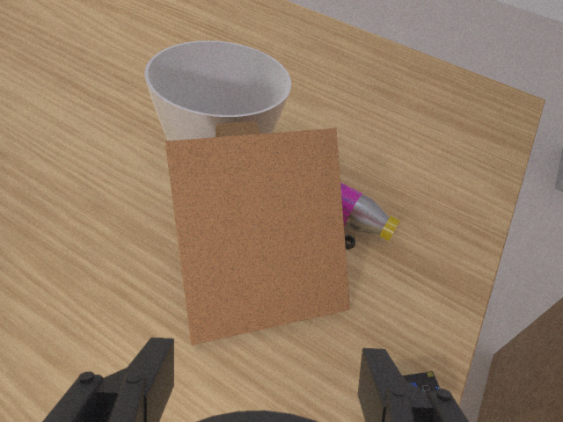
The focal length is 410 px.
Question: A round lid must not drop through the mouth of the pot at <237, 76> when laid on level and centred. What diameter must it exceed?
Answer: 7.2 inches.

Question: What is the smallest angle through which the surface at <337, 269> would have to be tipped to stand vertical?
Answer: 42 deg.

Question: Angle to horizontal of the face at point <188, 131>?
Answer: 78 deg.

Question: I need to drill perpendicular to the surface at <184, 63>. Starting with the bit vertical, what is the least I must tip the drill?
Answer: 79 deg.

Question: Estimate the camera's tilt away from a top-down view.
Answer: 43 deg.

